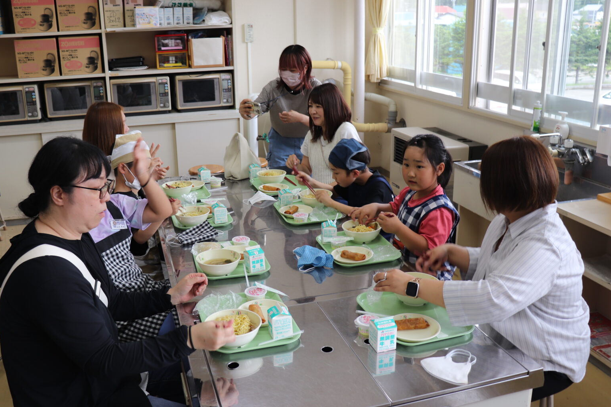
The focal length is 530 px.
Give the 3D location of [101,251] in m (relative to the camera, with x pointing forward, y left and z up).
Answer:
(1.99, 0.77, -0.18)

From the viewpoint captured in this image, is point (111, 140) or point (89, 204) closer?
point (89, 204)

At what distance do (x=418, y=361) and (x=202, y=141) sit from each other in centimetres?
373

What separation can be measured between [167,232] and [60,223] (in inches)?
37.1

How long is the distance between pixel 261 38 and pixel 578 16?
294cm

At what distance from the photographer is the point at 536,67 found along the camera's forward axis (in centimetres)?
352

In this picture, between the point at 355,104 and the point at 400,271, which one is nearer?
the point at 400,271

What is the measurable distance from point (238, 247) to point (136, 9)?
3.12 meters

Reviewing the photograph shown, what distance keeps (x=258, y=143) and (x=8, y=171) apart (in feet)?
7.30

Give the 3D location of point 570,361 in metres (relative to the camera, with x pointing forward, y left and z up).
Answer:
(1.57, -0.76, -0.46)

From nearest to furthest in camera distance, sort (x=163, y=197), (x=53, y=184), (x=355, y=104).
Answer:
1. (x=53, y=184)
2. (x=163, y=197)
3. (x=355, y=104)

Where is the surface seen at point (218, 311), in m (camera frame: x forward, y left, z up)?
(1.55, 0.25, -0.32)

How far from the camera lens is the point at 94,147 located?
1483mm

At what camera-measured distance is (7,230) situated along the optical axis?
14.6ft

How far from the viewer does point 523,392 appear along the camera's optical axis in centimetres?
138

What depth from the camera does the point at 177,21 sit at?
14.8 feet

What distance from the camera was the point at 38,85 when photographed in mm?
4578

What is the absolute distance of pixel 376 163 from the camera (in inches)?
229

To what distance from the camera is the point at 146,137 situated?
462cm

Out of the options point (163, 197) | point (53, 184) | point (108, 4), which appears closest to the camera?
point (53, 184)

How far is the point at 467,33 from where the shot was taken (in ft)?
13.1

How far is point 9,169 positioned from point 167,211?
9.43ft

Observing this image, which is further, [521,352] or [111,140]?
[111,140]
